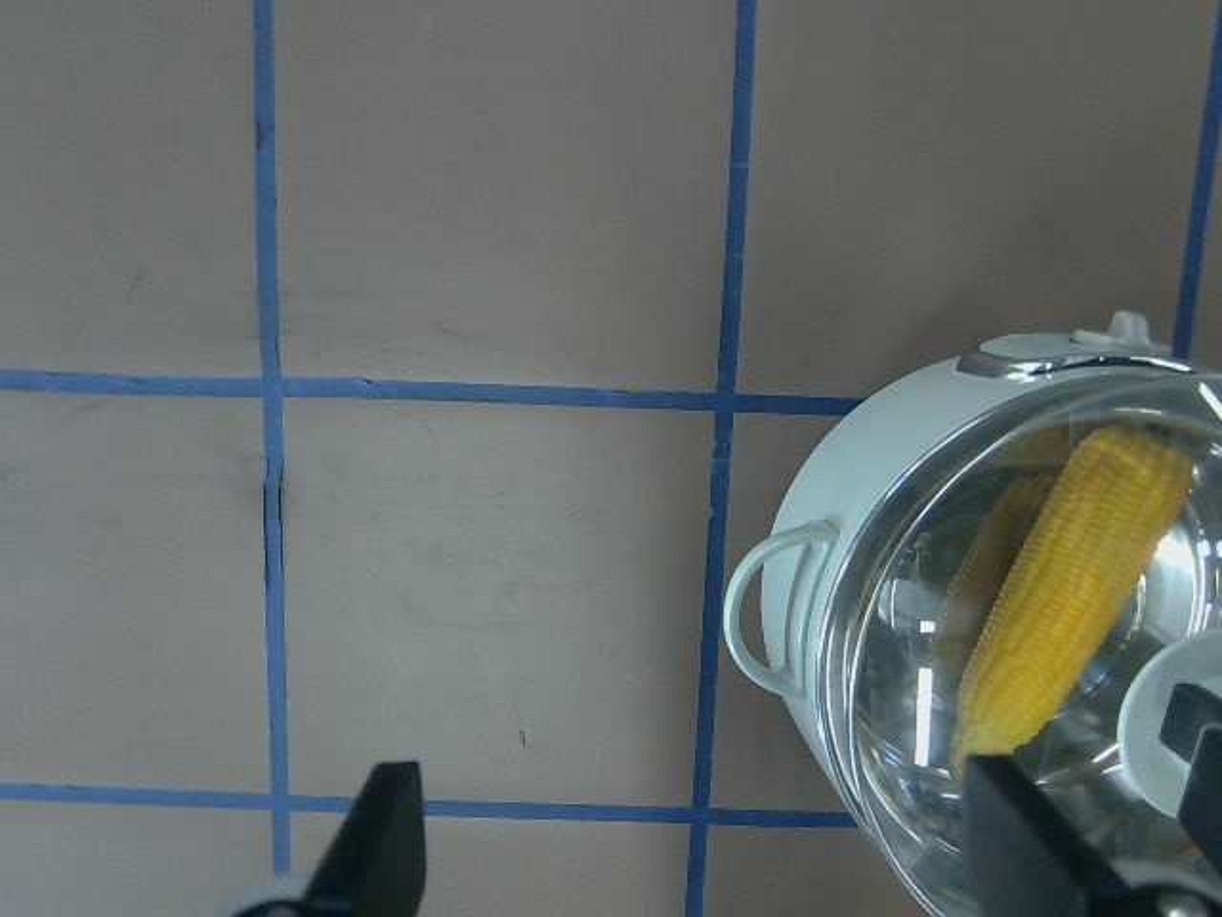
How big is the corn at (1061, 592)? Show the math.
Real size ~ 17.9 cm
Endpoints: (955, 772), (1153, 436)
Apparent size = sqrt((1153 - 955)**2 + (772 - 436)**2) = 390 px
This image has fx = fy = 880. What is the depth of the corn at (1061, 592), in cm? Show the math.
Distance from the camera = focal length * real size / apparent size = 880 * 17.9 / 390 = 40.4 cm
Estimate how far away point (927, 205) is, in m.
0.454
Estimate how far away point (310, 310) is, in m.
0.461
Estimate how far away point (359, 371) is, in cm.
46.6
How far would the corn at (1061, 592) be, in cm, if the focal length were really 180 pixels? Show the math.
Distance from the camera = focal length * real size / apparent size = 180 * 17.9 / 390 = 8.3 cm
